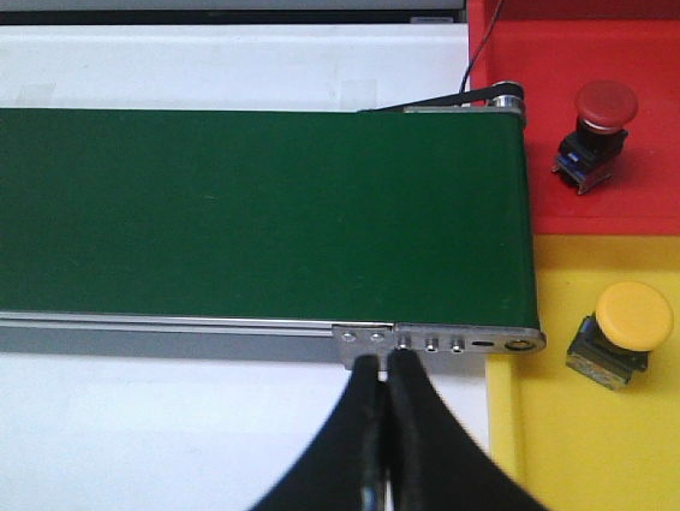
In the image, does the yellow tray @ (661, 457) appear up or down from the red button @ (607, 102)?

Down

If the robot picked up the yellow tray @ (661, 457), which way would it have to carry it in the image to reach the yellow button @ (633, 315), down or up?

Up

Is the red button @ (607, 102) narrow enough to grasp if the fingers open to 23 mm? (Y/N)

N

Is the width of the yellow button @ (633, 315) under 20 mm? (Y/N)

N

